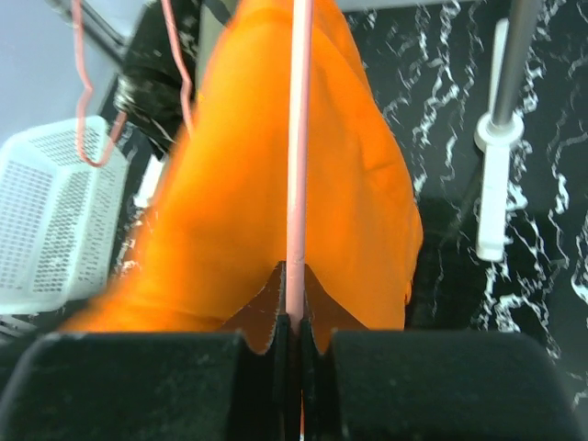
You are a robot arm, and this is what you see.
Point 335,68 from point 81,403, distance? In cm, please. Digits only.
18.4

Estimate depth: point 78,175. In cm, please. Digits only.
76.3

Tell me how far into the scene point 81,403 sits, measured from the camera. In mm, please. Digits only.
30

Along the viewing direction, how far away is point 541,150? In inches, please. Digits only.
19.2

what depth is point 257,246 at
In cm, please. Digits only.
13.6

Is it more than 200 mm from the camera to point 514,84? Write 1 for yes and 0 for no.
1

